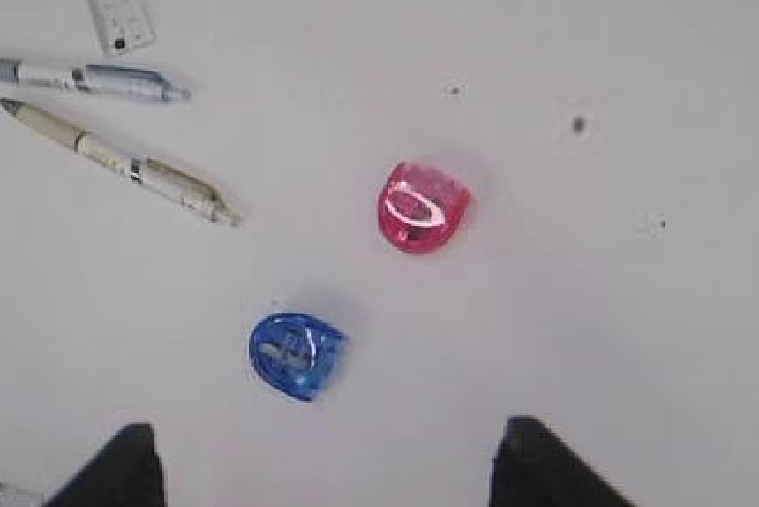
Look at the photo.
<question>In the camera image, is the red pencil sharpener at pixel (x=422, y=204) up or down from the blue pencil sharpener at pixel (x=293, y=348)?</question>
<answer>up</answer>
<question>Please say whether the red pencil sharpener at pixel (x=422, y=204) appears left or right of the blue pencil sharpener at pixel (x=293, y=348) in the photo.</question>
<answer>right</answer>
